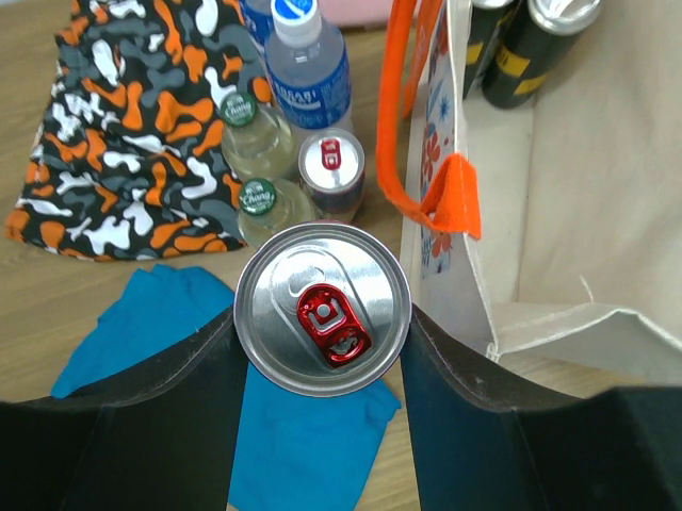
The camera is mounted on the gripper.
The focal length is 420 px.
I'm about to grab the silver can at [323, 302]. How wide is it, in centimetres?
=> About 5.1 cm.
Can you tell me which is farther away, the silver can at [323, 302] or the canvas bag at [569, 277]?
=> The canvas bag, it's more distant.
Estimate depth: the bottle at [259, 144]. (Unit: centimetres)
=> Somewhere near 32.9 cm.
